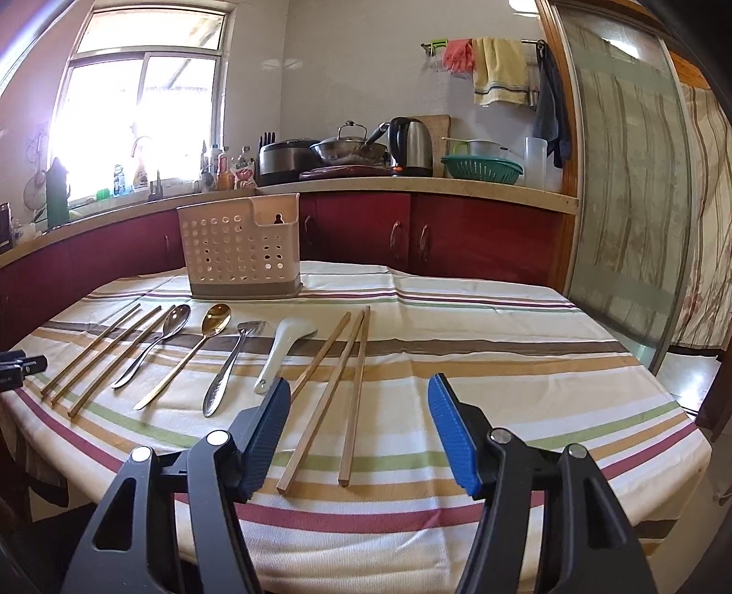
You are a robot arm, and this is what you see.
Operator: The kettle vs the point at 269,157: is the first one nearer the camera? Write 1 for yes and 0 for no.
Robot: 1
Operator: Is the white ceramic spoon nearer than 20 inches to the camera or not? Write 1 for yes and 0 for no.
Robot: 1
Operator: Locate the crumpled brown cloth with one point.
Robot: No crumpled brown cloth in this image
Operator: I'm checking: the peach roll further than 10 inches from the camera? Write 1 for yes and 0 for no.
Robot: No peach roll in view
